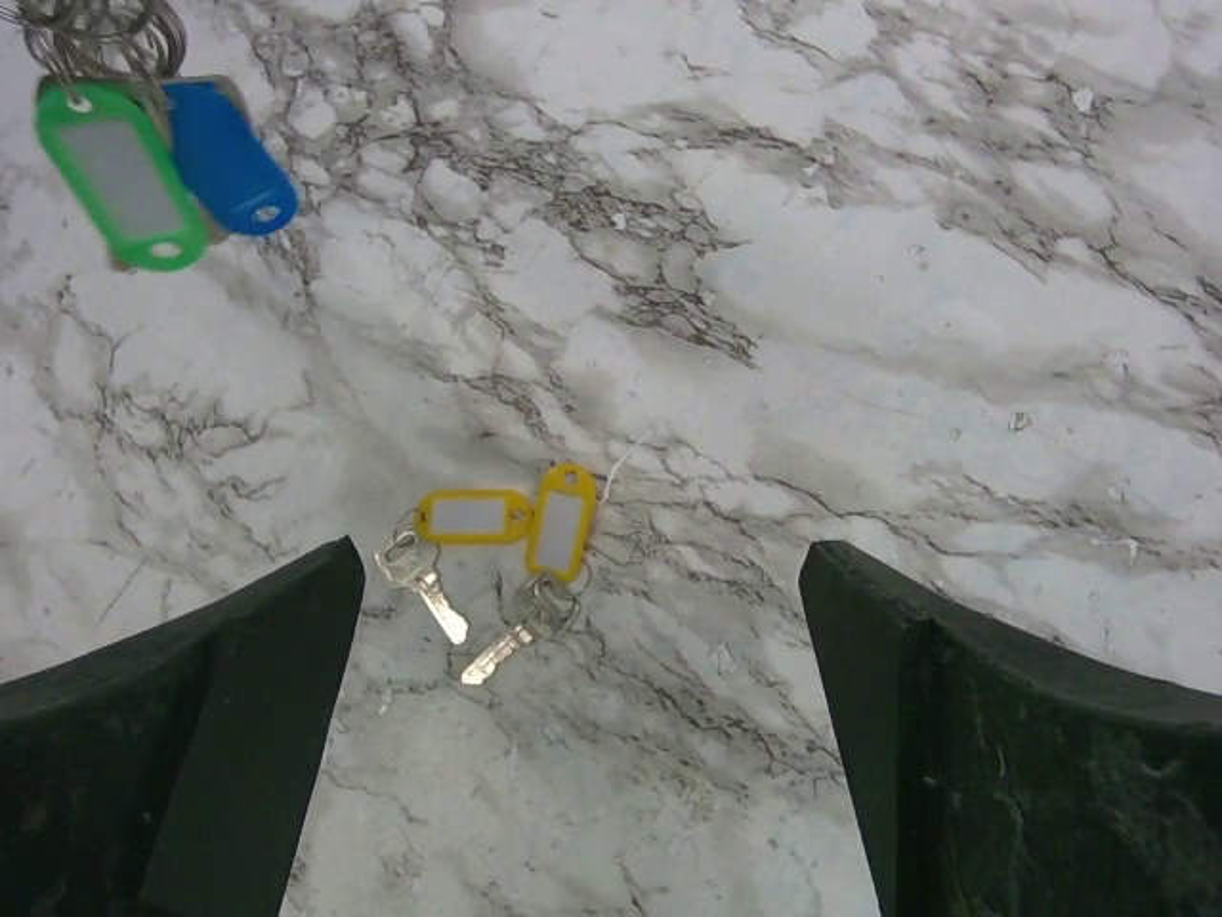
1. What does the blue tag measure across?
around 2.0 cm
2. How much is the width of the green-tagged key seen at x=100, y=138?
around 2.4 cm
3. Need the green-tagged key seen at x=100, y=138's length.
around 4.6 cm
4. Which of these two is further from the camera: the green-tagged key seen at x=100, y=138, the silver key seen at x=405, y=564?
the silver key
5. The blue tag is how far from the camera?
around 17.7 cm
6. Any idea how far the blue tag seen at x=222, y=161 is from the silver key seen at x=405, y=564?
around 16.9 cm
